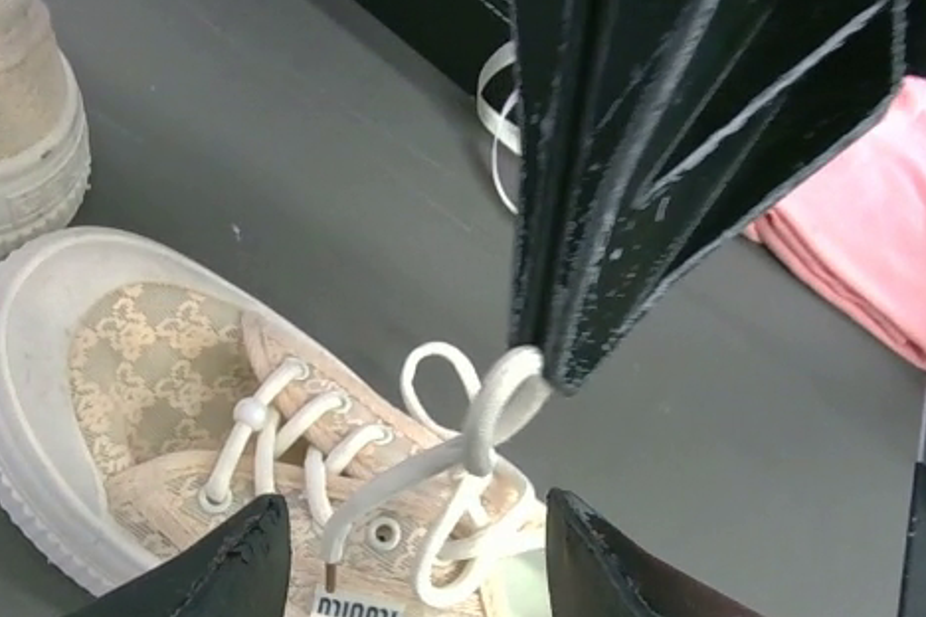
1. Which side edge of the frame is the shoe at (137,396) closest to: right or left?
left
2. Which of the shoe at (137,396) or the small white side label at (353,610) would a right-to-left scan of the image pass over second?
the shoe
3. If this image loads line by line from the top down, which of the small white side label at (353,610) or the shoe at (137,396) appears on screen first?
the shoe
